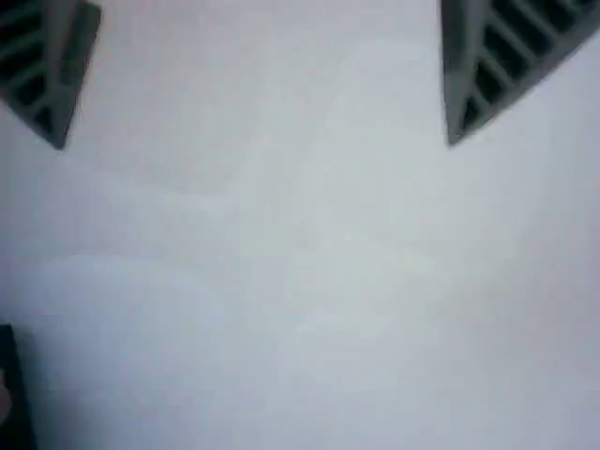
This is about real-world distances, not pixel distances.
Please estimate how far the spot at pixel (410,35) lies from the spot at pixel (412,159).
8cm
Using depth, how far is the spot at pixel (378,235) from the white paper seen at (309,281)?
5cm
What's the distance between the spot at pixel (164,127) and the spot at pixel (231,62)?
6cm
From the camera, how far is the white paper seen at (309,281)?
24cm
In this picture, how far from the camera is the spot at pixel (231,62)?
25cm
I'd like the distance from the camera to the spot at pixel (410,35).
26cm
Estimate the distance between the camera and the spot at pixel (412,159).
25cm
